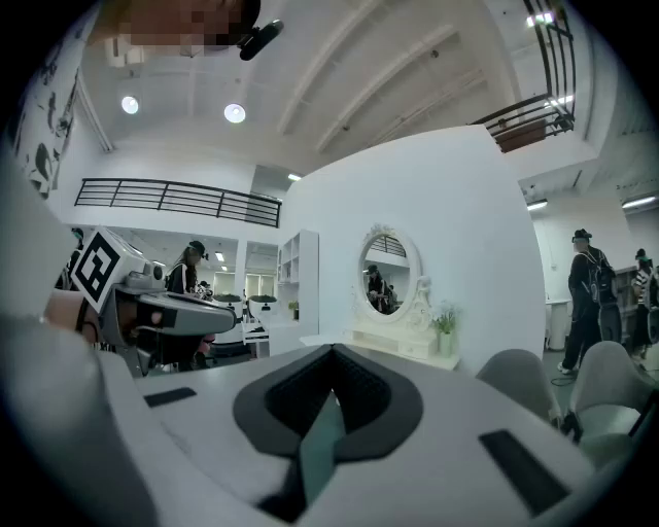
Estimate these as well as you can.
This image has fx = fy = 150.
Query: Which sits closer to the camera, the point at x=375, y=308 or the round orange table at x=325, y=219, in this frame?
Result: no round orange table in view
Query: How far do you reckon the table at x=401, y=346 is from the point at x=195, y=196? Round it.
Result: 4.6 metres
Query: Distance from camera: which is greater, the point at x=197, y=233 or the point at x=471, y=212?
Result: the point at x=197, y=233
